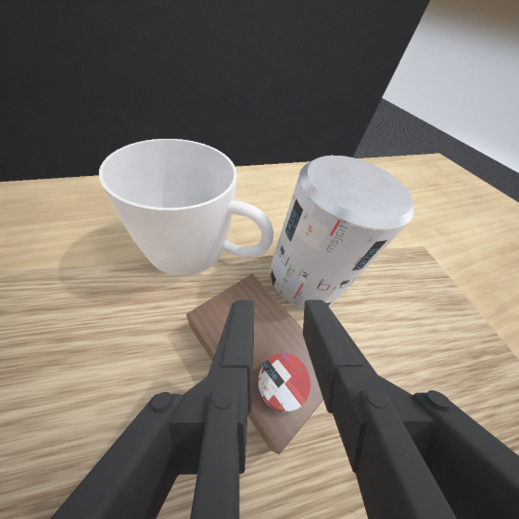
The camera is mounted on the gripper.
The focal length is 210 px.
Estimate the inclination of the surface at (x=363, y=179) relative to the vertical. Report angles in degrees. 90
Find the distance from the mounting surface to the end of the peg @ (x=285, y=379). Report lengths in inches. 0.3
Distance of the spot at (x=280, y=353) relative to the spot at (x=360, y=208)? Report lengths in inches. 3.9
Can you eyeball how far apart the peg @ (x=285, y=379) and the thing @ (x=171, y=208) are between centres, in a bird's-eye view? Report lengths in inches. 6.1
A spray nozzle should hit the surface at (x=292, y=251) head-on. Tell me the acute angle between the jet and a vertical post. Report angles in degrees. 90
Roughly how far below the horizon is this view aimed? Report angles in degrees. 51
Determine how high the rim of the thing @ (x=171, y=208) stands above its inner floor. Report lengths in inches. 3.0
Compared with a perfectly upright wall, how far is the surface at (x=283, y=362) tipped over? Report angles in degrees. 90
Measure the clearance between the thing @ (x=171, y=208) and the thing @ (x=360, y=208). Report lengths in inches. 0.2
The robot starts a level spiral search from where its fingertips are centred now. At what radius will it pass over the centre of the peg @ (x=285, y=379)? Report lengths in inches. 1.0
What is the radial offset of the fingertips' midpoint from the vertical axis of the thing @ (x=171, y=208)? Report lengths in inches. 5.1
